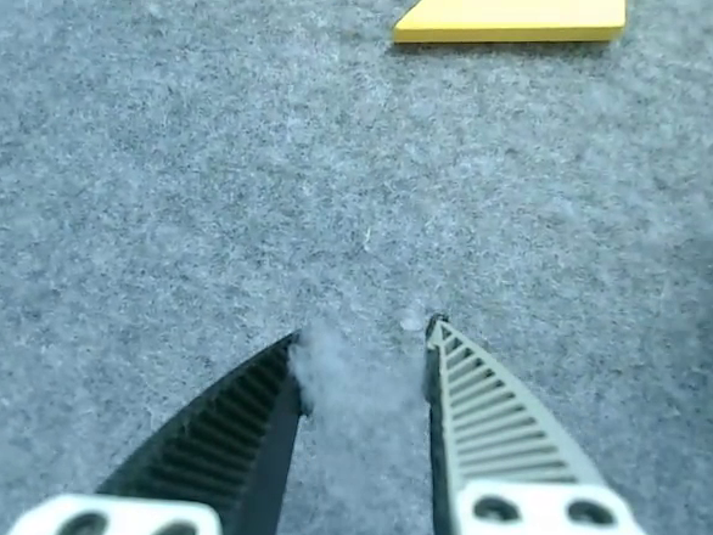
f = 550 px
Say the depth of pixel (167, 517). ~7.4 cm
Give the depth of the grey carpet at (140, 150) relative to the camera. ~18.0 cm
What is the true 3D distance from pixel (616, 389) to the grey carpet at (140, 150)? ~16.5 cm
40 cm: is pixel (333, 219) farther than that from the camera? Nope
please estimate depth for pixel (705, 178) ~16.4 cm
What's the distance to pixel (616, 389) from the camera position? ~16.1 cm
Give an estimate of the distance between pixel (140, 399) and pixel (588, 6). ~18.0 cm
